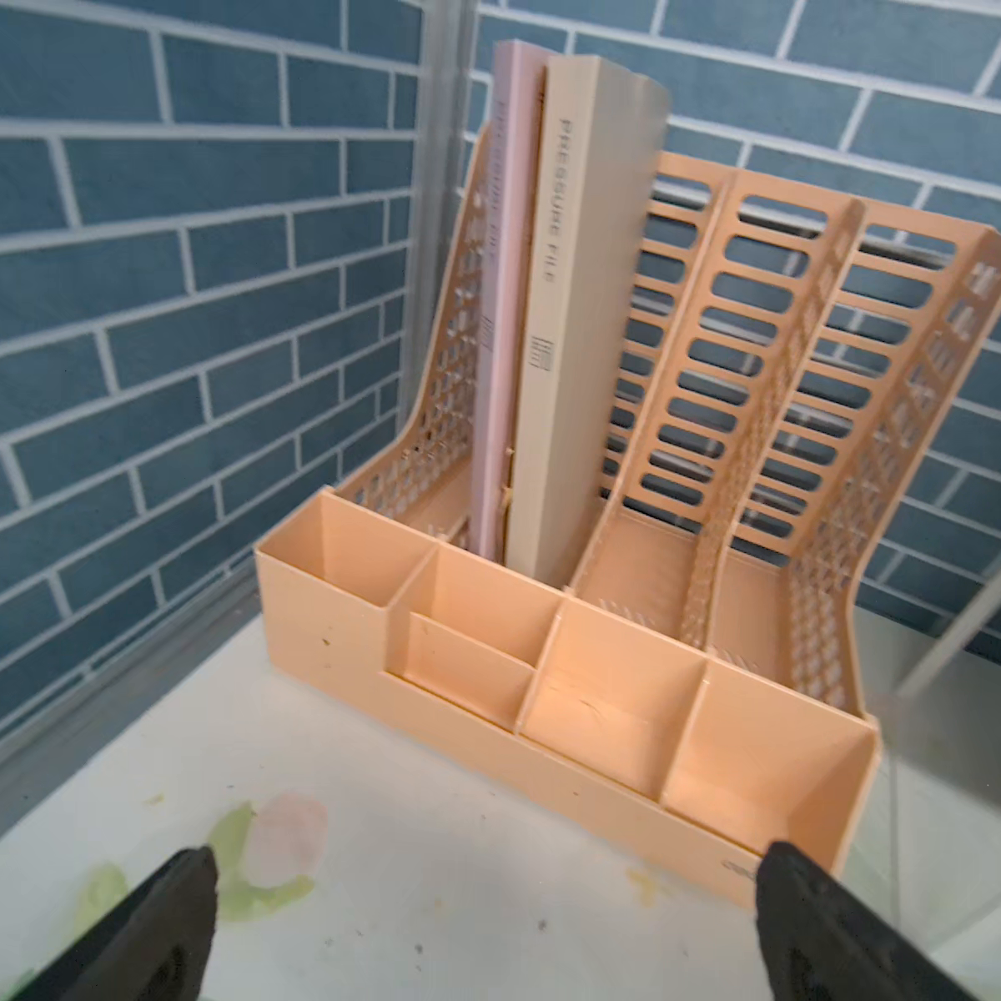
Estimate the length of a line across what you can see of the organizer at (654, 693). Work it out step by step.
True size ~ 41.4 cm
Edges: (526, 794), (709, 162)
Size in the image = sqrt((709 - 526)**2 + (794 - 162)**2) = 658 px
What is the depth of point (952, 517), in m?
0.465
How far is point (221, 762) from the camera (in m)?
0.307
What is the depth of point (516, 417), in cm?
28.6
